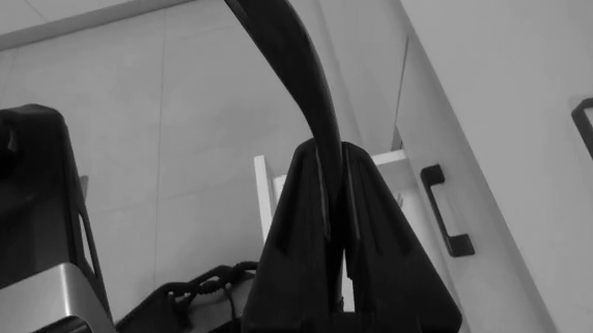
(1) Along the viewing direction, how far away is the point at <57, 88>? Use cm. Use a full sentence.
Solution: The distance from the camera to the point at <57, 88> is 166 centimetres.
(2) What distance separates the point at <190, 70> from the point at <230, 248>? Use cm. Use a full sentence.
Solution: Between the point at <190, 70> and the point at <230, 248>, the distance is 82 centimetres.
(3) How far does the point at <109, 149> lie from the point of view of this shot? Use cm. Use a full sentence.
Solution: The range from the camera to the point at <109, 149> is 140 centimetres.
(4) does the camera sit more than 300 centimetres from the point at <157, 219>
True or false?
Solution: false
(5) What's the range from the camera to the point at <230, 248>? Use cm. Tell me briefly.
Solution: The depth of the point at <230, 248> is 107 centimetres.
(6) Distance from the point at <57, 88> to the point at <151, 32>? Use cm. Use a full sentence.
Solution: Taking depth into account, the point at <151, 32> and the point at <57, 88> are 53 centimetres apart.
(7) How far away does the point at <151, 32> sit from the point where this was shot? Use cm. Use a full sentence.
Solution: Judging by eye, the point at <151, 32> is 165 centimetres from the camera.
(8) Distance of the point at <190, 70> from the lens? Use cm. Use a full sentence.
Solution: The point at <190, 70> appears at a camera distance of 146 centimetres.
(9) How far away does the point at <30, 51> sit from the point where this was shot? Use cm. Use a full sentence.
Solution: Measured from the camera, the point at <30, 51> is 185 centimetres away.
